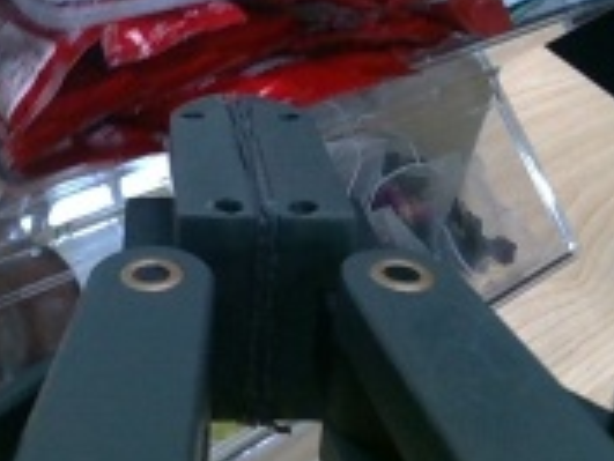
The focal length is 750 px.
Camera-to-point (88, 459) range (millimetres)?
53 millimeters.
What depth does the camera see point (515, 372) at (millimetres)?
67 millimeters.
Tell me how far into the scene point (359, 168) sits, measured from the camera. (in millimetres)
333 millimeters.
